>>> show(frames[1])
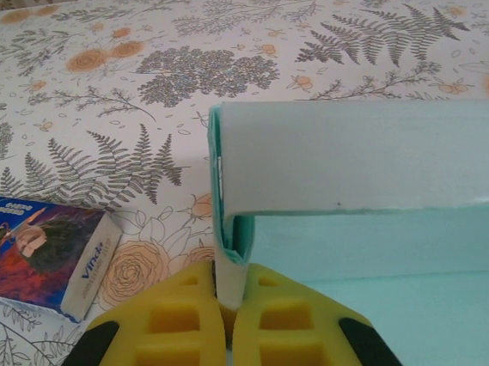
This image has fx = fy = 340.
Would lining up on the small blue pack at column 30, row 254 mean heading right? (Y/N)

N

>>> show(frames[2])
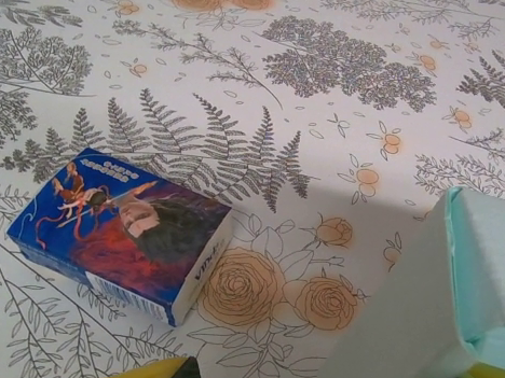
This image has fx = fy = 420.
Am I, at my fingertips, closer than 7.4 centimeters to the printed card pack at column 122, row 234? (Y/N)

N

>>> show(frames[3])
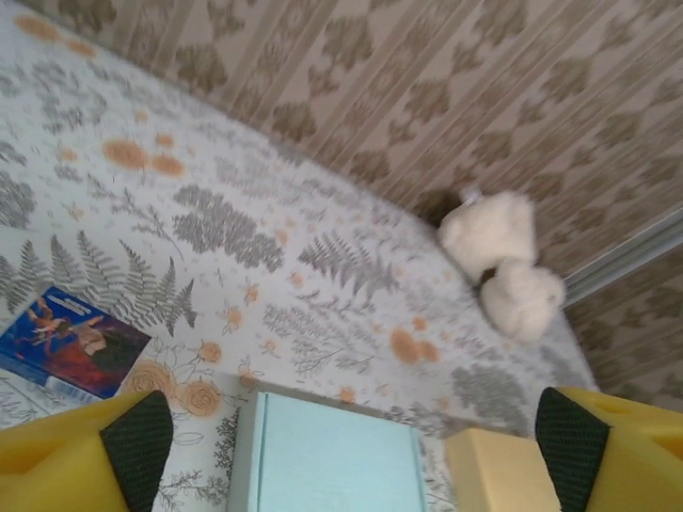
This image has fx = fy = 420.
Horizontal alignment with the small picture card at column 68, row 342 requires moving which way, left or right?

left

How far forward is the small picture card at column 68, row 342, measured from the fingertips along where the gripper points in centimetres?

13.9

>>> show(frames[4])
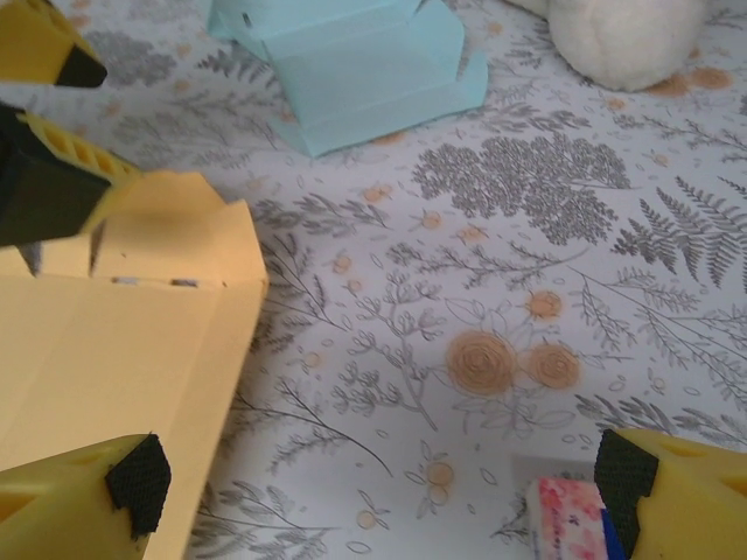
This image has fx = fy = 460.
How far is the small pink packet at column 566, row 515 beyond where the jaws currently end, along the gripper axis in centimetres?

6.5

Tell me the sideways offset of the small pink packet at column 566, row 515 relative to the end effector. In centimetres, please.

8.2 to the right

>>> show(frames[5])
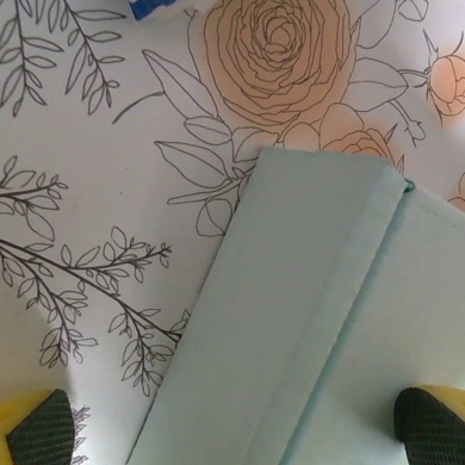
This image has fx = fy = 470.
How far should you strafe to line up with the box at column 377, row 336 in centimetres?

2.4 to the right

